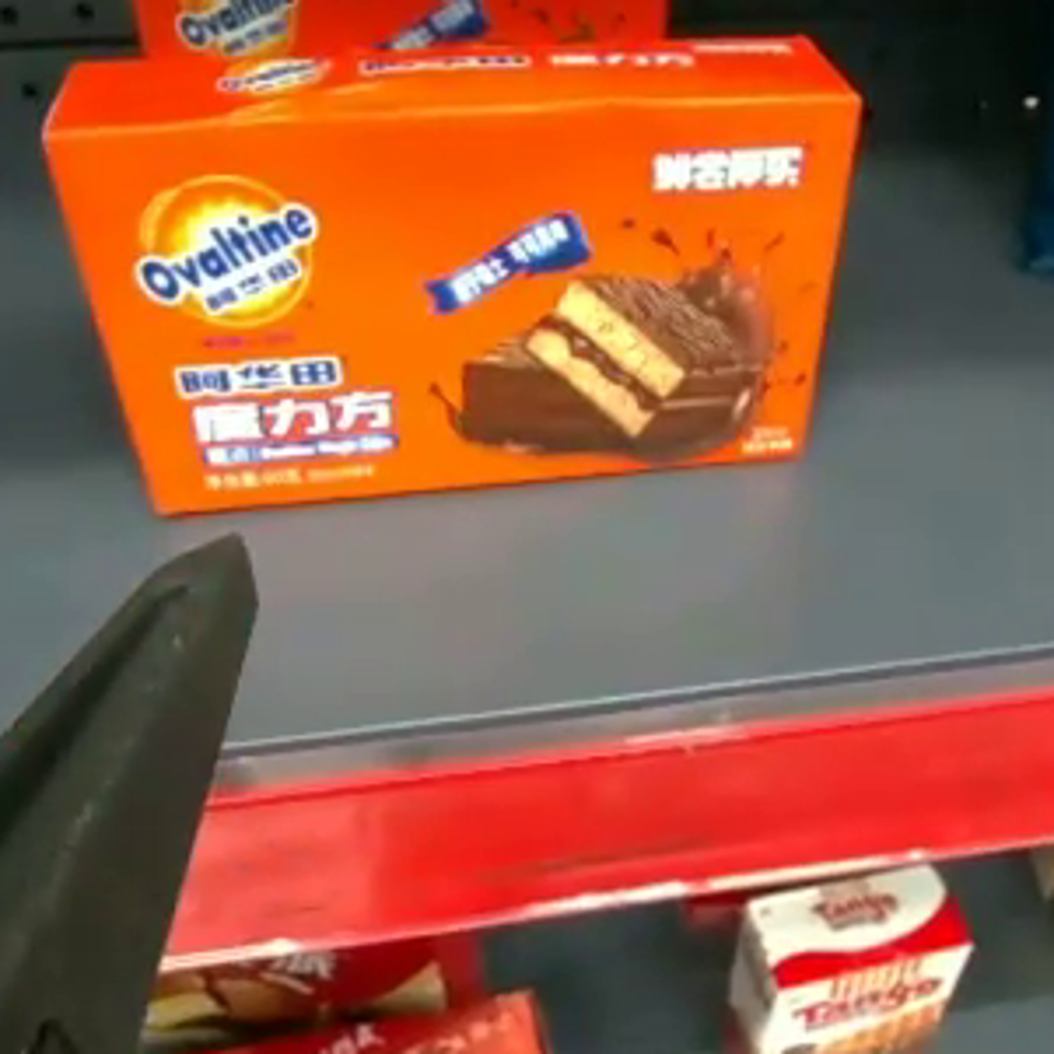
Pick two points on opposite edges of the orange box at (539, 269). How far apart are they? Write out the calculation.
Physical span ≈ 17.9 cm
Edges: (89, 290), (834, 256)
Apparent span = √((834 - 89)² + (290 - 256)²) = 746 px
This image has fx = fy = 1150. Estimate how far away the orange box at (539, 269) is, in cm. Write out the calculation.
Depth = focal length · physical span / apparent span = 1150 · 17.9 / 746 = 27.6 cm
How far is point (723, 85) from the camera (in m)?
0.265
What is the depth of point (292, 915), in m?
0.257
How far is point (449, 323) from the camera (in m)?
0.285
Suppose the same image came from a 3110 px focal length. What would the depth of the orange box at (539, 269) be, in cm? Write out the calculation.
Depth = focal length · physical span / apparent span = 3110 · 17.9 / 746 = 74.6 cm
